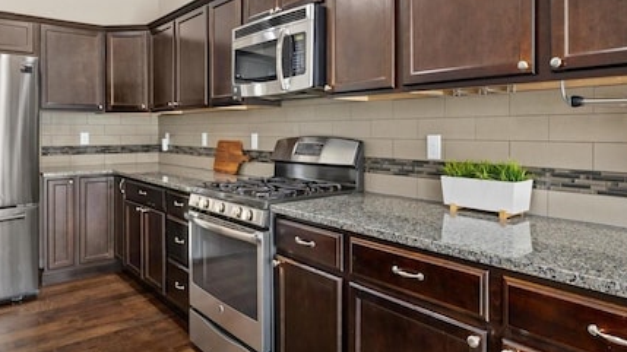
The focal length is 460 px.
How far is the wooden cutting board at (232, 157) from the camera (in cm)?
360.4
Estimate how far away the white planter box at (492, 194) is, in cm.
180.0
